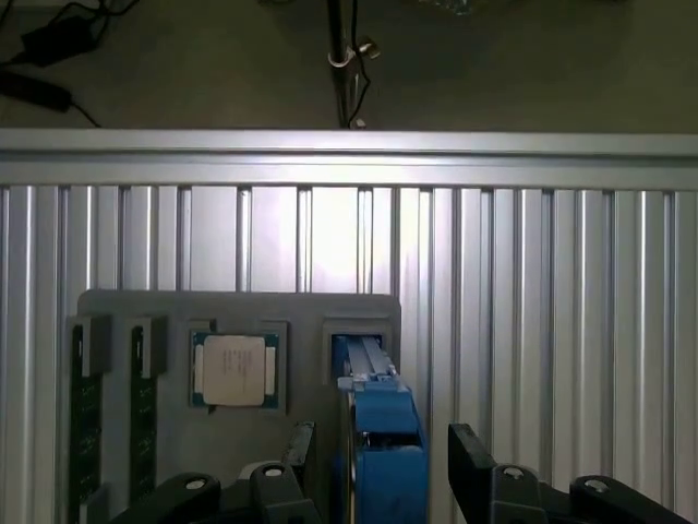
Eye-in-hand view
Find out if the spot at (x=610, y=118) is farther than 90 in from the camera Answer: nope
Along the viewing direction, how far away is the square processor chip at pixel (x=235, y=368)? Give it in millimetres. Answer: It's about 254 mm away.
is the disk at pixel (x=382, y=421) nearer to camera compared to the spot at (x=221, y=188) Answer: yep
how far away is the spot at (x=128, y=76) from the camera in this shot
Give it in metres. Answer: Somewhere near 1.124 m.
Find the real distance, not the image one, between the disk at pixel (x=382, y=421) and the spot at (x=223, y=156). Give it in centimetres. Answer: Roughly 22.0 cm.
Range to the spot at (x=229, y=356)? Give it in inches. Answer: Roughly 10.0 in from the viewpoint.
